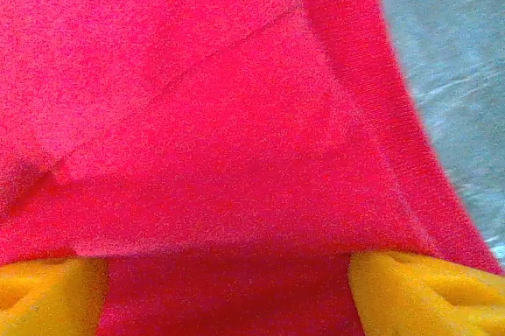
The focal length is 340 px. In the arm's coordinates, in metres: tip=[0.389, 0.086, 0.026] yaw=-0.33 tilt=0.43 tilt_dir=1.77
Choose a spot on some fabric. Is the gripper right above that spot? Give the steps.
Fabric: at (178, 105)
Where the gripper would land: (230, 257)
Gap right in the image ~ -0.013 m
Gap up in the image ~ 0.041 m
Image right, in the arm's axes = (cos(yaw), sin(yaw)) = (cos(-0.33), sin(-0.33)) = (0.946, -0.324)
Image up, in the arm's axes = (-sin(yaw), cos(yaw)) = (0.324, 0.946)
Move = gap right * image right + gap up * image up = -0.013 * (0.946, -0.324) + 0.041 * (0.324, 0.946) = (0.001, 0.043) m
Target = tip + move = (0.389, 0.086) + (0.001, 0.043) = (0.390, 0.129) m
Distance to move = sqrt(0.001**2 + 0.043**2) = 0.043 m
Lined up (within 0.02 m)? 0.043 >= 0.02, so no
